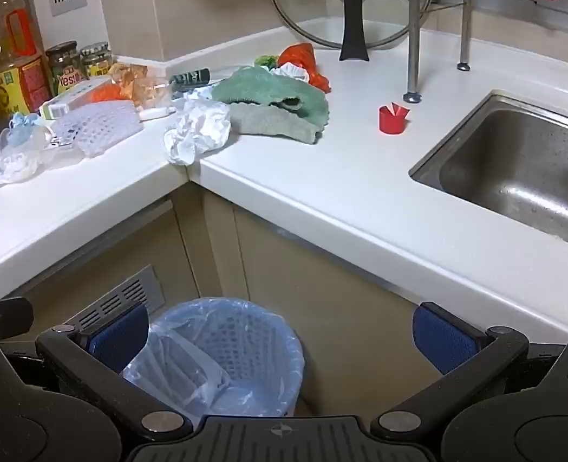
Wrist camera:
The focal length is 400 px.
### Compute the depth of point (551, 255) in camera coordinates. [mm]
Its depth is about 296 mm.

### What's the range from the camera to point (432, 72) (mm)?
Approximately 680 mm.

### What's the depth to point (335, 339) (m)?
Somewhere near 0.495 m.

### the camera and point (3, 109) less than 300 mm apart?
nope

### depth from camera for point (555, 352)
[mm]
It's roughly 78 mm from the lens.

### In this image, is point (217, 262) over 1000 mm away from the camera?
nope

